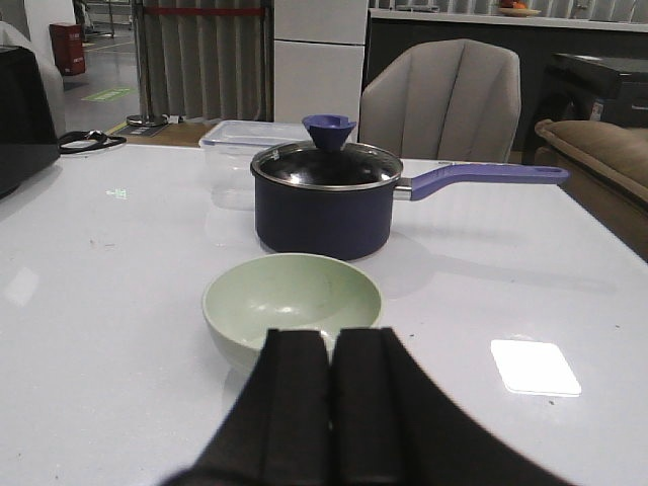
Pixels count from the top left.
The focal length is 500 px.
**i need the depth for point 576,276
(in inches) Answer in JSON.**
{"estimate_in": 21.4}

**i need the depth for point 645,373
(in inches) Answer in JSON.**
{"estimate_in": 15.9}

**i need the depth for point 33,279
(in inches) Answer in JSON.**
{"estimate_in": 19.1}

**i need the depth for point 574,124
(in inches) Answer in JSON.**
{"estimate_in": 61.6}

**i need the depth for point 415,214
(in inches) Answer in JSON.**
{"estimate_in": 26.8}

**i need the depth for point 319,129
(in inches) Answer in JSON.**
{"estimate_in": 21.1}

